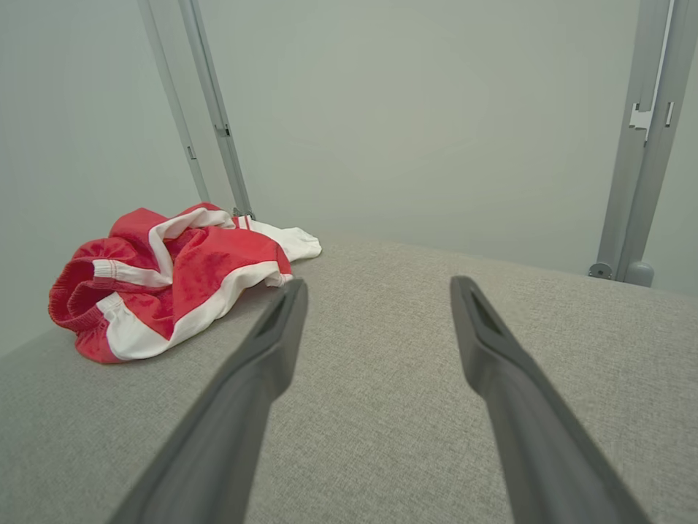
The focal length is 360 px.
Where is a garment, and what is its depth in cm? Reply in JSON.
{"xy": [152, 280], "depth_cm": 37.6}
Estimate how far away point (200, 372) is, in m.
0.306
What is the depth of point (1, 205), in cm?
69.0
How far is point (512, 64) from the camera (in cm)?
59.9
